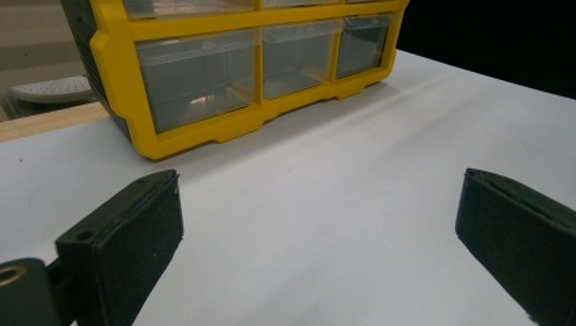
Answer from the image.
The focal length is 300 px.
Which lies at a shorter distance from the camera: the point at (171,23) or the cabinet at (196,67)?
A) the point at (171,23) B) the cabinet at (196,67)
A) the point at (171,23)
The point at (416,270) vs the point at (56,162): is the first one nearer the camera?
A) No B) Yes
B) Yes
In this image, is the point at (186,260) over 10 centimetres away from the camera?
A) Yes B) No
A) Yes
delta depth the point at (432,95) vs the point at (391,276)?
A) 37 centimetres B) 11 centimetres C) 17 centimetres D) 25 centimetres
D) 25 centimetres
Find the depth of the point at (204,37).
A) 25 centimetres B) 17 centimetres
A) 25 centimetres
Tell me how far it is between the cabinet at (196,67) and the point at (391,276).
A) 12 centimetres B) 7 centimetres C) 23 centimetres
C) 23 centimetres
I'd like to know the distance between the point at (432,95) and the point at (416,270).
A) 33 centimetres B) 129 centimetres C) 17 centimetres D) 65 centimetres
A) 33 centimetres
